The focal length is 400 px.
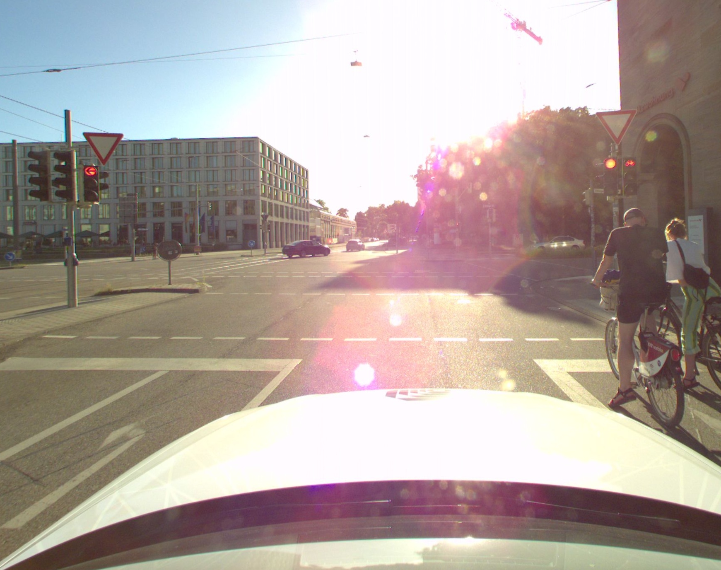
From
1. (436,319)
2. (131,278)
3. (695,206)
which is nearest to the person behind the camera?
(436,319)

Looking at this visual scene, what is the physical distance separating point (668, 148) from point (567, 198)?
3042 cm

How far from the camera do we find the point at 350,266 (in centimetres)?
2188

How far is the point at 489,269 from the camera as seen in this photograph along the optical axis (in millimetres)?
18271

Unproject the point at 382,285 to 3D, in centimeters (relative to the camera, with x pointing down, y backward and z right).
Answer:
(-1, -1353, 81)

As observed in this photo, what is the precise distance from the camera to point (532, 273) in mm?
16016

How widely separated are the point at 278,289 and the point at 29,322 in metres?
5.72

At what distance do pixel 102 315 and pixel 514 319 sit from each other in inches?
328

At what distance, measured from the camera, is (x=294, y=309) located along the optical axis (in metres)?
9.26

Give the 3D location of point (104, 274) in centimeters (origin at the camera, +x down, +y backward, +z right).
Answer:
(-66, -2210, -1258)

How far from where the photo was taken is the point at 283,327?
24.8 ft

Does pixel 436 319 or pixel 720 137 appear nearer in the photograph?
pixel 436 319

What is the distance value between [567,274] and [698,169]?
6.87 m

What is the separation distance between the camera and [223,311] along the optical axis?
368 inches

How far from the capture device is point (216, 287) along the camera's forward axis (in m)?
13.8

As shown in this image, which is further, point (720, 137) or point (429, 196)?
point (429, 196)

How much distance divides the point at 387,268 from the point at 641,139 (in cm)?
1236

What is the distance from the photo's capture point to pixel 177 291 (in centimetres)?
1249

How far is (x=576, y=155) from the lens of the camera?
1531 inches

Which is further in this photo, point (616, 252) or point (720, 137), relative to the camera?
point (720, 137)

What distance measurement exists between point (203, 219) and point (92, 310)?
247 feet

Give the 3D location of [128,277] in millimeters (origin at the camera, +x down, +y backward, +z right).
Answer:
(-441, -19518, -10140)

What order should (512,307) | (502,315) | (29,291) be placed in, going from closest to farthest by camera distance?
(502,315), (512,307), (29,291)
